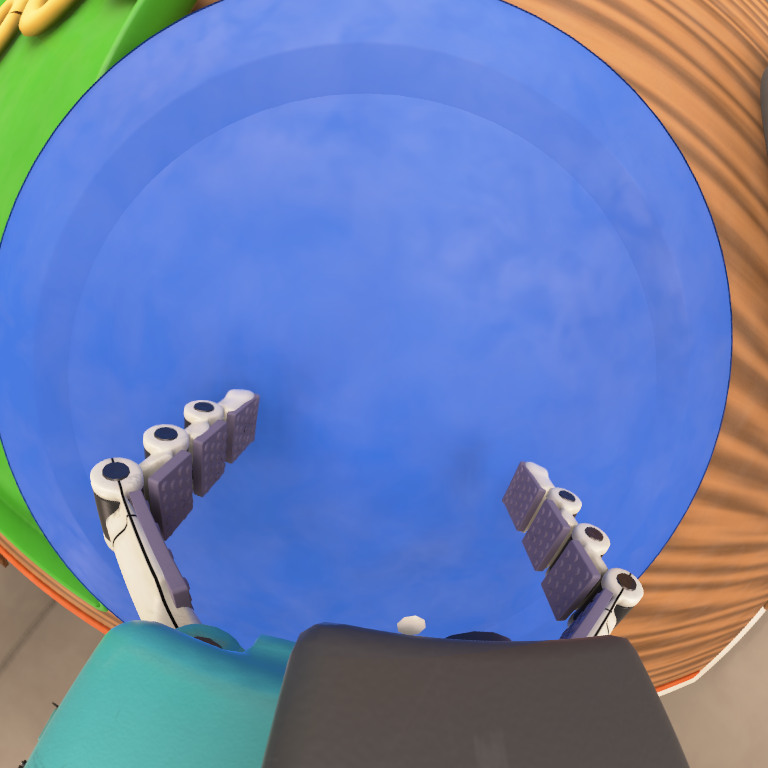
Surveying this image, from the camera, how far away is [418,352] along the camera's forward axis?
161mm

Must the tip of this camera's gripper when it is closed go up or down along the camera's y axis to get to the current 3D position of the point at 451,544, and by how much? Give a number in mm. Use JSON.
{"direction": "down", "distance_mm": 69}

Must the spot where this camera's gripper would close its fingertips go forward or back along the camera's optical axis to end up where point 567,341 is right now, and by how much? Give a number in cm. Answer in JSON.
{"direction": "forward", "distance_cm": 1.9}

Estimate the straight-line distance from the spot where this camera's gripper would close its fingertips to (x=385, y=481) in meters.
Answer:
0.039

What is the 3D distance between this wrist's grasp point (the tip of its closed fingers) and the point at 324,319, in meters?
0.065

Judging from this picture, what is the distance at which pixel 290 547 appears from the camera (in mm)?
188

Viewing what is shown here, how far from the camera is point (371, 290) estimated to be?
0.152 m

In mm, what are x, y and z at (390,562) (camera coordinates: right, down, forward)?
(4, 110, 197)

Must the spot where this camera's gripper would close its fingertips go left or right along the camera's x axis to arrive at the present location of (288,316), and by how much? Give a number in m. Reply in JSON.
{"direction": "left", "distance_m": 0.045}

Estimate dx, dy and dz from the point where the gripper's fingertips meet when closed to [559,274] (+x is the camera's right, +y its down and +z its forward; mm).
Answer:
(87, -85, 9)

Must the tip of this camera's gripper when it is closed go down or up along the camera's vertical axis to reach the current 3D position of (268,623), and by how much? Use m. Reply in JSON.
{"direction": "down", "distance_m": 0.150}

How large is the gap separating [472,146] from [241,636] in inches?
14.07

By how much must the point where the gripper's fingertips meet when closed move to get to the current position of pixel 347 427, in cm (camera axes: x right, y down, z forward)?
(-1.9, -0.8, 2.2)

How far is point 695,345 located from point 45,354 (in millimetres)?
402

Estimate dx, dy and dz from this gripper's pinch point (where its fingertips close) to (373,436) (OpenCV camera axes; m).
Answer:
(-0.007, -0.003, 0.025)

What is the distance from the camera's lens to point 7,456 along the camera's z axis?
0.469 ft

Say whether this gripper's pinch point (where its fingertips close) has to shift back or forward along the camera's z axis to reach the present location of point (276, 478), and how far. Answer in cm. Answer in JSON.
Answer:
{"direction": "forward", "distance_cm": 2.7}

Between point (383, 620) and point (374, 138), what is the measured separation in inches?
11.63

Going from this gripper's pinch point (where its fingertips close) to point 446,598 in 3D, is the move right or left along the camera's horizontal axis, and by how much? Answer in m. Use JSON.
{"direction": "right", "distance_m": 0.042}

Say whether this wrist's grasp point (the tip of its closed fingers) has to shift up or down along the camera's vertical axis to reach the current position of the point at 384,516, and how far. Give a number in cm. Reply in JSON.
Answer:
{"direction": "down", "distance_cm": 4.5}
